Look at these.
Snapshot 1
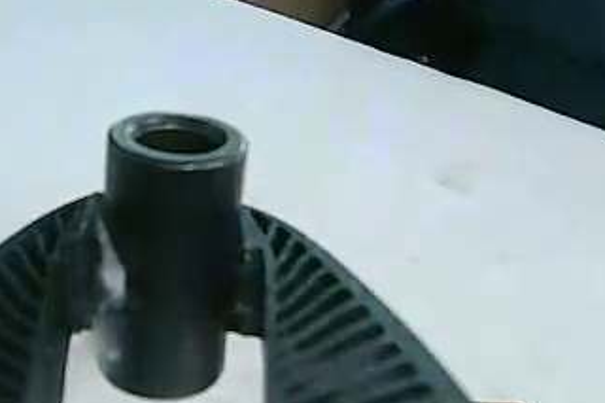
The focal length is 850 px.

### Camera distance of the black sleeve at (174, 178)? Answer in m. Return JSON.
{"estimate_m": 0.113}

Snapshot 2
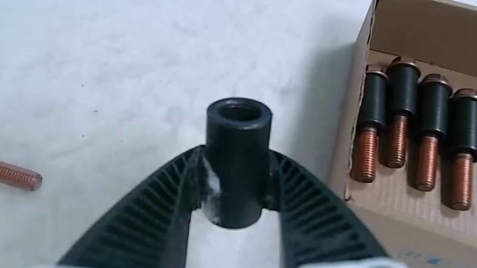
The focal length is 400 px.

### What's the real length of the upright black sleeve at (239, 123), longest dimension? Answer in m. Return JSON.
{"estimate_m": 0.042}

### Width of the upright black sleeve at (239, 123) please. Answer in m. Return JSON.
{"estimate_m": 0.021}

